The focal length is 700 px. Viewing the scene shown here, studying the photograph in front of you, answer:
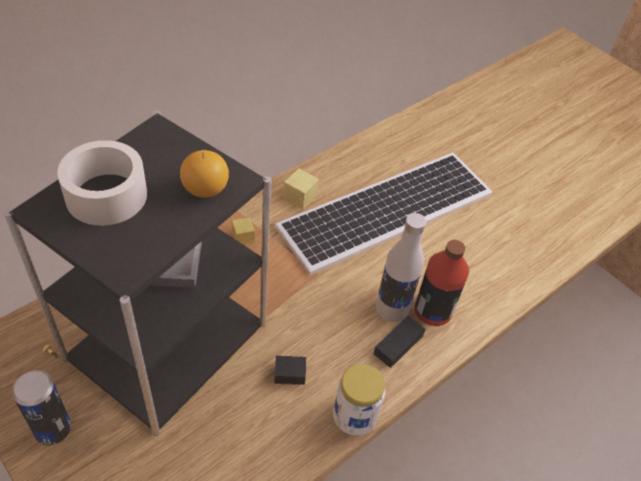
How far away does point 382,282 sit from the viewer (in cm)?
116.2

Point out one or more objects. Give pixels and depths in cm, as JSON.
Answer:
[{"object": "block", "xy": [243, 230], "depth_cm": 127.0}, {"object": "cube", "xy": [300, 188], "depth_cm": 133.1}, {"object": "bottle", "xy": [442, 284], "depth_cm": 112.3}]

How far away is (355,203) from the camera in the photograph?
1359 millimetres

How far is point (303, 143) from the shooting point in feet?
8.34

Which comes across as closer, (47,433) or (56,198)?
(56,198)

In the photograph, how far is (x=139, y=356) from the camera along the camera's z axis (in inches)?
34.15

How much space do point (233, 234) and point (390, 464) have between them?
2.757 ft

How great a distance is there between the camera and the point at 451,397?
192.8 cm

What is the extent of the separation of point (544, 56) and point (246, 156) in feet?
3.63

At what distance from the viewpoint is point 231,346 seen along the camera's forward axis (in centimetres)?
113.9

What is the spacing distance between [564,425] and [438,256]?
1026mm

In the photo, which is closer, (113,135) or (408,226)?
(408,226)

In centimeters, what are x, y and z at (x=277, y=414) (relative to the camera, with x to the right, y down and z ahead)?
(-6.7, 27.0, 108.2)

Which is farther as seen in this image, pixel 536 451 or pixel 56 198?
pixel 536 451

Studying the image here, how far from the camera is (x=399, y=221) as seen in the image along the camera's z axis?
1338 millimetres

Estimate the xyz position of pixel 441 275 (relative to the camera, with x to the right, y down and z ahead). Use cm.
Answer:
(19.3, 5.6, 111.7)

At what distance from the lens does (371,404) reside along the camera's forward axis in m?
1.00

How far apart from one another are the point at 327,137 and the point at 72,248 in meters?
1.82
